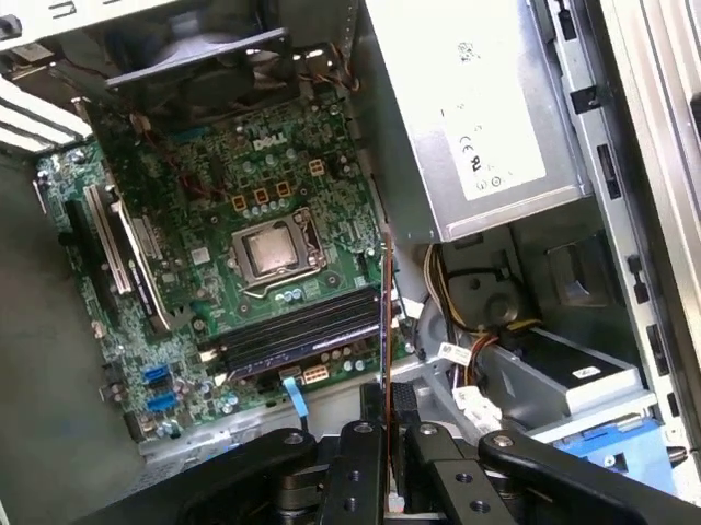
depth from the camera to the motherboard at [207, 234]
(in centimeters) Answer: 34.8
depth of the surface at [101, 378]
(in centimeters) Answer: 33.8
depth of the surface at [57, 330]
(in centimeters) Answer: 30.8
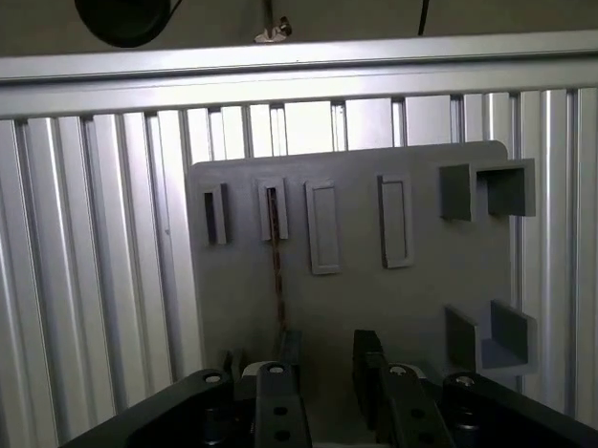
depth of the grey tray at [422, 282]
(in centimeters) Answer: 24.9
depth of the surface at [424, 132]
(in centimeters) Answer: 24.8
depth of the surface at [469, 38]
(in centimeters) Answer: 24.5
